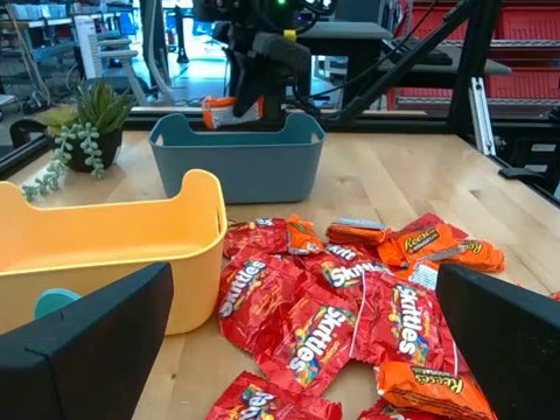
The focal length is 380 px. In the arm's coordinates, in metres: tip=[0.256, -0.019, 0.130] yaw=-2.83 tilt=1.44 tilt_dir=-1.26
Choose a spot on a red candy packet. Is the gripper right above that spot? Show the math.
Red candy packet: at (301, 355)
Where the gripper would land: below the picture
Offset right in the picture ≈ 0.007 m
Offset up in the picture ≈ 0.092 m
Picture right, in the arm's axes = (cos(yaw), sin(yaw)) = (cos(-2.83), sin(-2.83)) = (-0.952, -0.307)
Picture up, in the arm's axes = (-sin(yaw), cos(yaw)) = (0.307, -0.952)
Move = offset right * picture right + offset up * picture up = 0.007 * (-0.952, -0.307) + 0.092 * (0.307, -0.952) = (0.022, -0.090) m
New position = tip + move = (0.256, -0.019) + (0.022, -0.090) = (0.278, -0.109) m
Length of the move = sqrt(0.022^2 + (-0.090)^2) = 0.093 m
Lined up (within 0.02 m)? 0.093 >= 0.02, so no
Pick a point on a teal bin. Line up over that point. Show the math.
Teal bin: at (263, 163)
Where the gripper would land: below the picture
Offset right in the picture ≈ -0.026 m
Offset up in the picture ≈ 0.313 m
Picture right, in the arm's axes = (cos(yaw), sin(yaw)) = (cos(-2.83), sin(-2.83)) = (-0.952, -0.307)
Picture up, in the arm's axes = (-sin(yaw), cos(yaw)) = (0.307, -0.952)
Move = offset right * picture right + offset up * picture up = -0.026 * (-0.952, -0.307) + 0.313 * (0.307, -0.952) = (0.121, -0.290) m
New position = tip + move = (0.256, -0.019) + (0.121, -0.290) = (0.377, -0.309) m
Length of the move = sqrt(0.121^2 + (-0.290)^2) = 0.314 m
Lined up before the move (within 0.02 m)? 0.314 >= 0.02, so no
